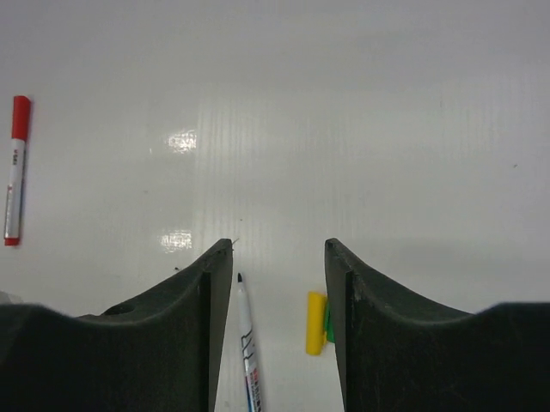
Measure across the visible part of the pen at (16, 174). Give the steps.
Real span ≈ 14.2 cm
Endpoints: (11, 246), (22, 96)
Span in pixels = √((22 − 11)² + (246 − 96)²) = 150 px
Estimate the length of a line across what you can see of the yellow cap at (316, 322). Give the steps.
Real span ≈ 4.2 cm
Endpoints: (315, 355), (317, 293)
Span in pixels = √((317 − 315)² + (355 − 293)²) = 62 px
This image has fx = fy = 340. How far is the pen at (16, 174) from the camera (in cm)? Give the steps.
Depth = focal length × real span ÷ span in pixels = 340 × 14.2 ÷ 150 = 32.2 cm
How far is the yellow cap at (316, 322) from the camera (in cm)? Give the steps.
Depth = focal length × real span ÷ span in pixels = 340 × 4.2 ÷ 62 = 23.0 cm
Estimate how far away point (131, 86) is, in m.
0.293
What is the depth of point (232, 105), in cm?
26.6
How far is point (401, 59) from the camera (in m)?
0.234
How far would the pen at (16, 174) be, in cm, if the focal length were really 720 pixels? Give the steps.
Depth = focal length × real span ÷ span in pixels = 720 × 14.2 ÷ 150 = 68.2 cm
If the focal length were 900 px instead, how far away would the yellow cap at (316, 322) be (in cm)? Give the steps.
Depth = focal length × real span ÷ span in pixels = 900 × 4.2 ÷ 62 = 61.0 cm
